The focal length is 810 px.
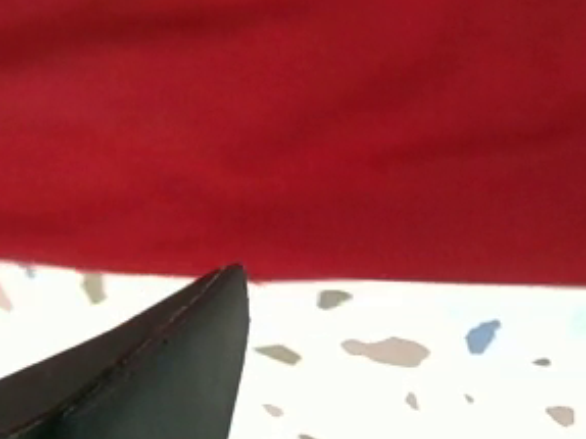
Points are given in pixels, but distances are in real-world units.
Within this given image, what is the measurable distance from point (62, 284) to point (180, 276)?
4.9 centimetres

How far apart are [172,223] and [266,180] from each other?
0.126 ft

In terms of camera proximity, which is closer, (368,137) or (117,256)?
(368,137)

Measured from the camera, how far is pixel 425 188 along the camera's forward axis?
0.245 m

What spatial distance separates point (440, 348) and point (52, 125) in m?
0.146

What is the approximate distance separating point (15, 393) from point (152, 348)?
18 millimetres

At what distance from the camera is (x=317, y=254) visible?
267 millimetres

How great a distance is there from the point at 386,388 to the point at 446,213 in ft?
0.237

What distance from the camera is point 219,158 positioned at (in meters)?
0.262

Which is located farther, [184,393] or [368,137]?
[368,137]

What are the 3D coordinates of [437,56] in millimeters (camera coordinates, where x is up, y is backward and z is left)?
(47, -227, -42)

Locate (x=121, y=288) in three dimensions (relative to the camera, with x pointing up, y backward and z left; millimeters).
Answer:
(-24, -300, 59)

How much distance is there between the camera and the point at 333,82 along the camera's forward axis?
24.0cm

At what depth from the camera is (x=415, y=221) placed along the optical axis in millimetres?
250

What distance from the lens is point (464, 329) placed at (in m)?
0.263

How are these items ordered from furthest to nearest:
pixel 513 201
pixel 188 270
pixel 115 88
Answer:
pixel 188 270
pixel 115 88
pixel 513 201

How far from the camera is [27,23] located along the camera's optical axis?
26.3 cm

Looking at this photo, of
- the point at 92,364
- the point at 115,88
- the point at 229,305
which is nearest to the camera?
the point at 92,364

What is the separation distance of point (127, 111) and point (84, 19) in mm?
30

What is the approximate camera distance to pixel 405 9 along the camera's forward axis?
8.83 inches

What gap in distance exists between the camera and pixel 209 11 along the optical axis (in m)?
0.242

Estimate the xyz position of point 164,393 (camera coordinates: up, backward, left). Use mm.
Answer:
(-23, -112, 16)
